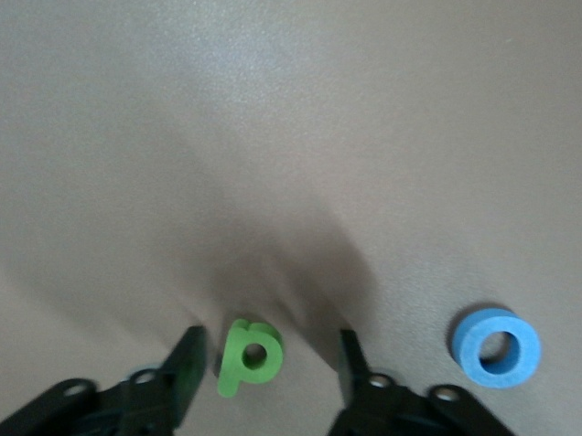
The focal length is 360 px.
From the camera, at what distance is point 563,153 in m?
0.138

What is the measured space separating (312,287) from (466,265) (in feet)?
0.211

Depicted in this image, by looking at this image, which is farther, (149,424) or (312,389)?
(312,389)

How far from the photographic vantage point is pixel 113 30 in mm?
137

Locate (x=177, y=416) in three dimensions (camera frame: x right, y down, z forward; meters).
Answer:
(-0.039, 0.067, 0.119)

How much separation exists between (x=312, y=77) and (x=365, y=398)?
0.114m

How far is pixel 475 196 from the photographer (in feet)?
0.465

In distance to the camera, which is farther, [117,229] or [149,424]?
[117,229]

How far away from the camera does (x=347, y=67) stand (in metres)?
0.136

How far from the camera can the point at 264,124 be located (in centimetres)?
14.0

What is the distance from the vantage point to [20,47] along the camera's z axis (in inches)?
5.45

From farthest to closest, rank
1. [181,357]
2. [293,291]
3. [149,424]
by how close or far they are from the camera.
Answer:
[293,291] > [181,357] > [149,424]

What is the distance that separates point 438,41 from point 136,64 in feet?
0.383

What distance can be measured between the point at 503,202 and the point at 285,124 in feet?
0.305

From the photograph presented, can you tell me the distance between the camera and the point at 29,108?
0.141 meters

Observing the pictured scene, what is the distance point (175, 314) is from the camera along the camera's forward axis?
0.499 ft

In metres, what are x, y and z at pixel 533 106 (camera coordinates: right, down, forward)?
(0.095, -0.043, 0.136)

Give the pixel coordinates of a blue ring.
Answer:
(496, 345)
